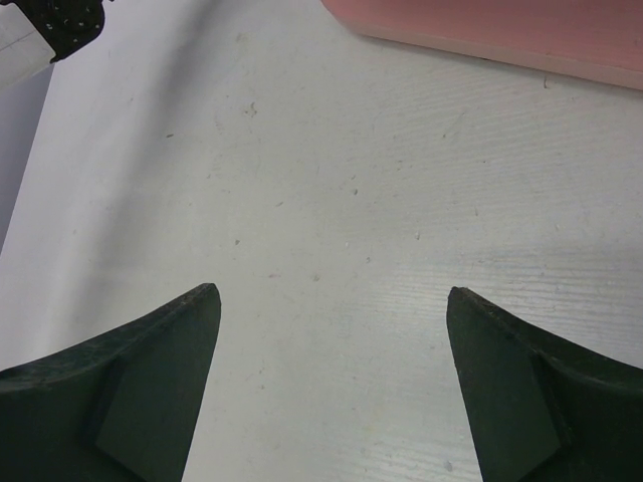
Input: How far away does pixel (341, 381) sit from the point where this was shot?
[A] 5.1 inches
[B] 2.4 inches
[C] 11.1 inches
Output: C
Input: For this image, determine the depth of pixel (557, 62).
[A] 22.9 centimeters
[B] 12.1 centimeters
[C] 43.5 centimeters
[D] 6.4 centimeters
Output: A
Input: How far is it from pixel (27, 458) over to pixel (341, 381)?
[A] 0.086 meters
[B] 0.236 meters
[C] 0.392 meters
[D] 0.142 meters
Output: B
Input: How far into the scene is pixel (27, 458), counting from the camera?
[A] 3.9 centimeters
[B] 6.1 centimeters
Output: B
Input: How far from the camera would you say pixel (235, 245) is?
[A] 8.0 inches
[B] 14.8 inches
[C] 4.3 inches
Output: B
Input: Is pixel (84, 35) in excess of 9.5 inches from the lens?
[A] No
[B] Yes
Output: B
